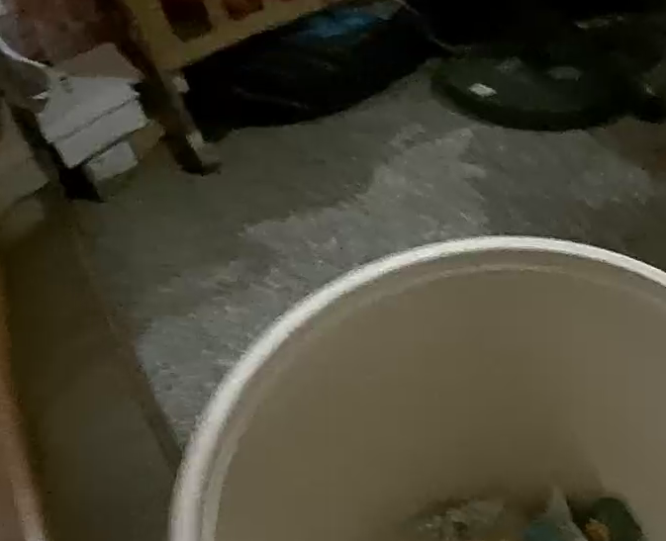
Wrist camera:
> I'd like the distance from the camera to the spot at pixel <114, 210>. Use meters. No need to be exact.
Approximately 1.05 meters
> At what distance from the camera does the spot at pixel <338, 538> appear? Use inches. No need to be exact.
Approximately 13 inches
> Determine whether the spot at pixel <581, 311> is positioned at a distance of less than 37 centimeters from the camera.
Yes
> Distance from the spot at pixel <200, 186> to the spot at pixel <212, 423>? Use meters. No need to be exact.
Approximately 0.85 meters
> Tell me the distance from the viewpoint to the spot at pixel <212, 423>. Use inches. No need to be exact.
Approximately 9 inches
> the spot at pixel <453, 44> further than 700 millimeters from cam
Yes
